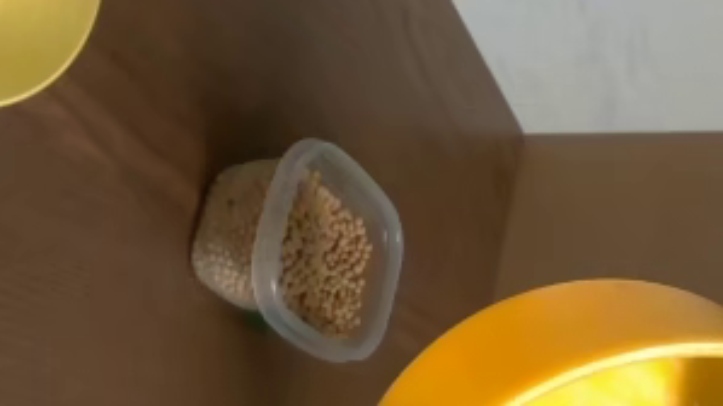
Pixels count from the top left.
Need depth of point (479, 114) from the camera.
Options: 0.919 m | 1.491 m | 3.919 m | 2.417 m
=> 0.919 m
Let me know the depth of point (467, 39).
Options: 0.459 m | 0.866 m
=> 0.866 m
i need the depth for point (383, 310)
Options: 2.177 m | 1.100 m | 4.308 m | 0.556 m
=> 0.556 m
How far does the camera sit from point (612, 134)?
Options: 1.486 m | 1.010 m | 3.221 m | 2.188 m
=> 1.010 m
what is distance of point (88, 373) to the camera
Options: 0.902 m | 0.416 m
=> 0.416 m
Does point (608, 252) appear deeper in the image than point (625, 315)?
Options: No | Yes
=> Yes
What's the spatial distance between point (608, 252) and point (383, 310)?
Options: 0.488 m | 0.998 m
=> 0.488 m
